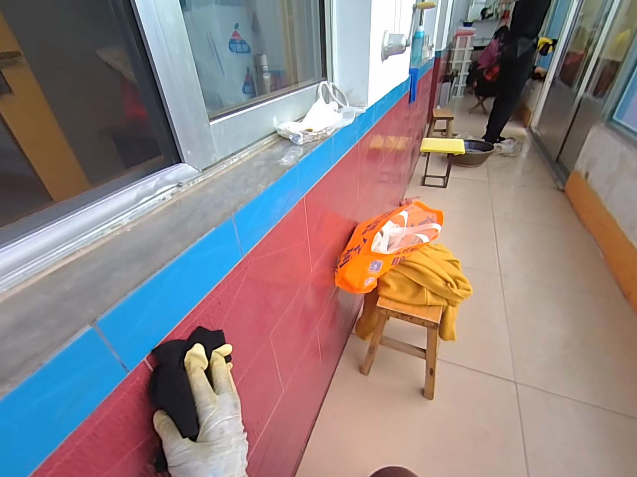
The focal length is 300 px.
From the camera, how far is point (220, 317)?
1.362 feet

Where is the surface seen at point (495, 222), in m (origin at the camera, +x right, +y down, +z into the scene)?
(1.116, -0.104, 1.876)

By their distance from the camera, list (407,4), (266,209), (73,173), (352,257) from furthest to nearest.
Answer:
1. (73,173)
2. (407,4)
3. (352,257)
4. (266,209)

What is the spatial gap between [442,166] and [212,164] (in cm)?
236.0

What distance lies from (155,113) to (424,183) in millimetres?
2190

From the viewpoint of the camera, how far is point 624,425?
0.882m

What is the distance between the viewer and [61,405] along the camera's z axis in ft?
0.803

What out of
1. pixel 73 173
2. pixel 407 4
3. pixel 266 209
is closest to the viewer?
pixel 266 209

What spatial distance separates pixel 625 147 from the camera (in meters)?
1.507

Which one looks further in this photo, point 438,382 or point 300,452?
point 438,382

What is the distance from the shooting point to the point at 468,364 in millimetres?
1069

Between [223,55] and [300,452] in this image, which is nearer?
[300,452]

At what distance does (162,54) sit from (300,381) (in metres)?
0.737

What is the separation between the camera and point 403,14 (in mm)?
947

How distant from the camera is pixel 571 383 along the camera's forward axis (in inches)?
39.43

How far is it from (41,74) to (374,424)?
1.709 m

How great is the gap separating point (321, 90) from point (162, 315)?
2.430ft

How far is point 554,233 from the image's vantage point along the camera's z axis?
1818 millimetres

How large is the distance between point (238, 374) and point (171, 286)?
0.772 feet

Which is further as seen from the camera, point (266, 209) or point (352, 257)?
point (352, 257)

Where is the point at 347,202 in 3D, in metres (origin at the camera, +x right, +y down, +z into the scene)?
(0.089, -0.109, 0.906)

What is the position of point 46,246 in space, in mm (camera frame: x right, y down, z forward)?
(-289, 9, 316)

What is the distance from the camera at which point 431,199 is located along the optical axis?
215.7 centimetres
